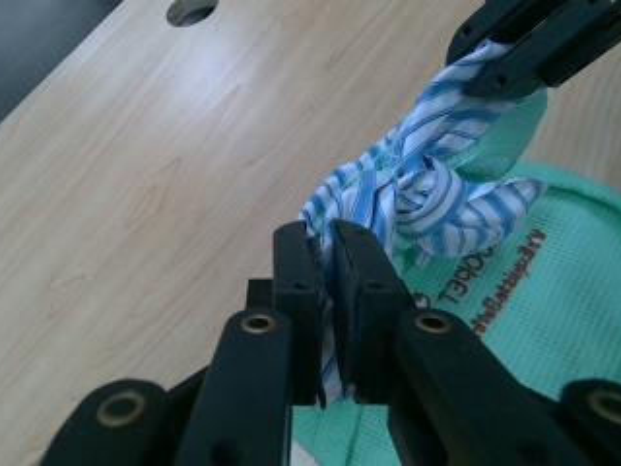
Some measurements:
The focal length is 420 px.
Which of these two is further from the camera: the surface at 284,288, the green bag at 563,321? the green bag at 563,321
